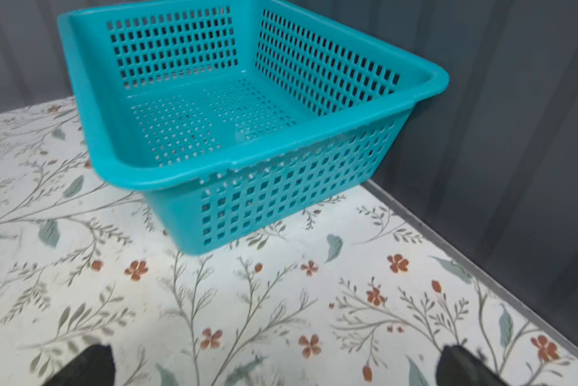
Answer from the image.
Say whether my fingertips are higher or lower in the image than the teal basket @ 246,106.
lower
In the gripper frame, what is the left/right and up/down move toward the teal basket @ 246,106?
left: 36 mm / down: 39 mm
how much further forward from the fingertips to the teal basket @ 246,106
roughly 361 mm
